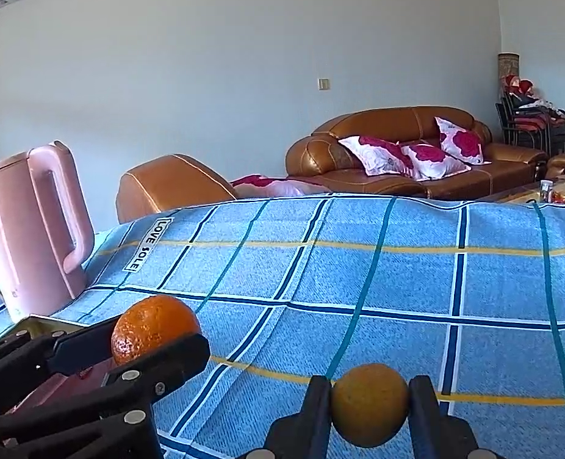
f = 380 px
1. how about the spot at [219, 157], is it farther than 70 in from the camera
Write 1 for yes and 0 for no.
1
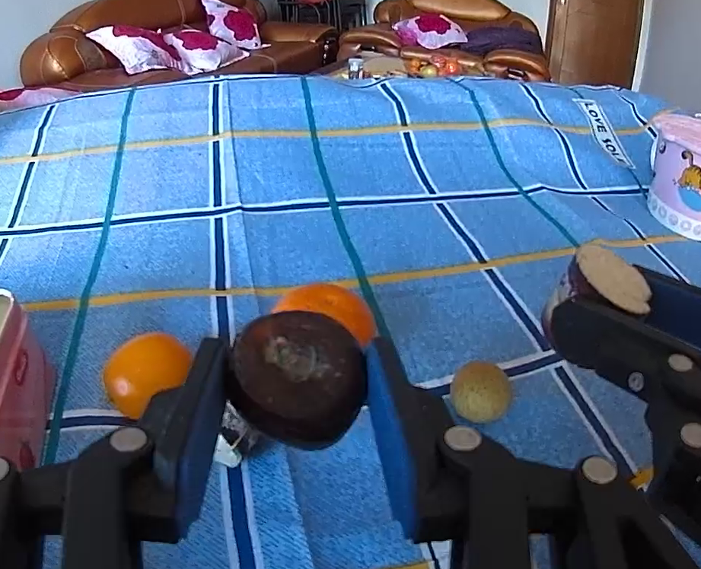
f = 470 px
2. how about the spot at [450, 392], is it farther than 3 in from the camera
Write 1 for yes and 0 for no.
1
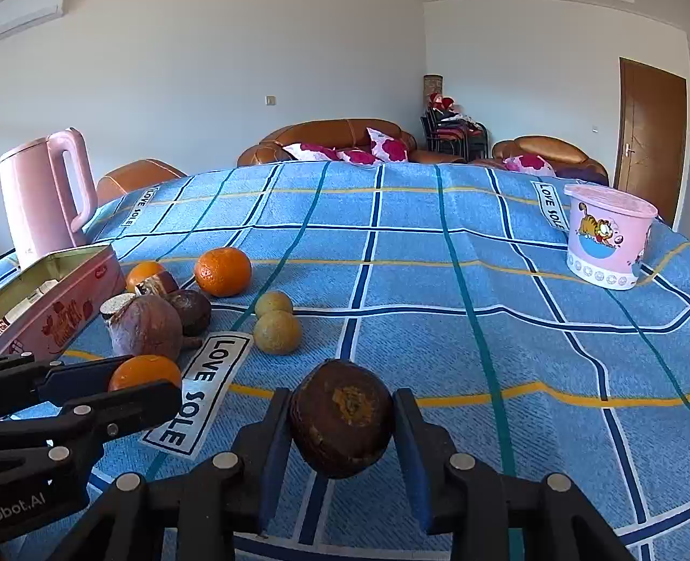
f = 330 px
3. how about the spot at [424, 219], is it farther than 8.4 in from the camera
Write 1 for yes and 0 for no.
1
